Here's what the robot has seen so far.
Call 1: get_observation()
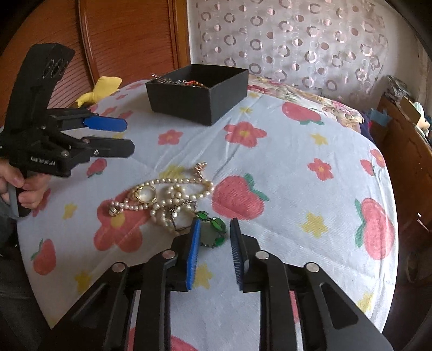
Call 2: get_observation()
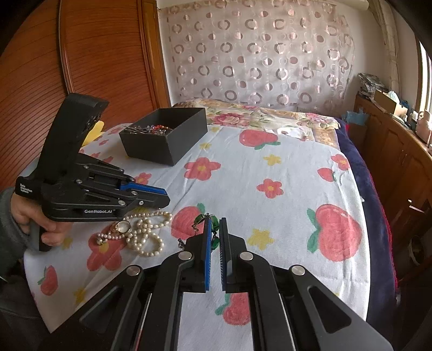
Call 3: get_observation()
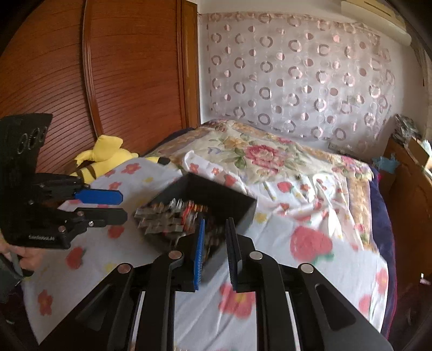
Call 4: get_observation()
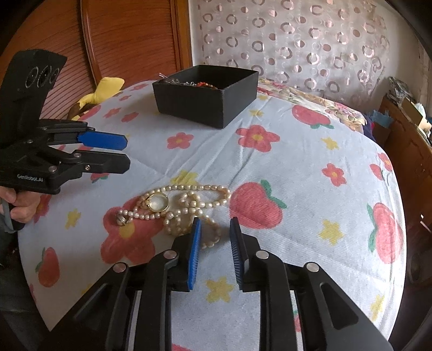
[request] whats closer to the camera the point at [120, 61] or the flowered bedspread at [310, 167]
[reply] The flowered bedspread at [310, 167].
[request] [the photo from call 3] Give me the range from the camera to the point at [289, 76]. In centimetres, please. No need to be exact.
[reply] 139 cm.
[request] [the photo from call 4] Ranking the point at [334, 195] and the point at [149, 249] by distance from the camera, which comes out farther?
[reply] The point at [334, 195].
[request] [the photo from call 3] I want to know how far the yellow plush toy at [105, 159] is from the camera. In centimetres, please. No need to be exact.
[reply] 61 cm.
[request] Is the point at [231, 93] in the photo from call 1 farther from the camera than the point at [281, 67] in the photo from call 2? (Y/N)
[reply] N.
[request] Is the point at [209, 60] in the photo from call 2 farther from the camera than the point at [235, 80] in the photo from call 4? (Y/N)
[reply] Y.
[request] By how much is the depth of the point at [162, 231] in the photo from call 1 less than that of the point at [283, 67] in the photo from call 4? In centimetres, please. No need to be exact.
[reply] 132 cm.
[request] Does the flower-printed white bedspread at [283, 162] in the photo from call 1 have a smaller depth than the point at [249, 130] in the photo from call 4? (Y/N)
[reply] Y.
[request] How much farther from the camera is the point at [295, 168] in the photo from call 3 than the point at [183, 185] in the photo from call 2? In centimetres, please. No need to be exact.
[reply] 64 cm.
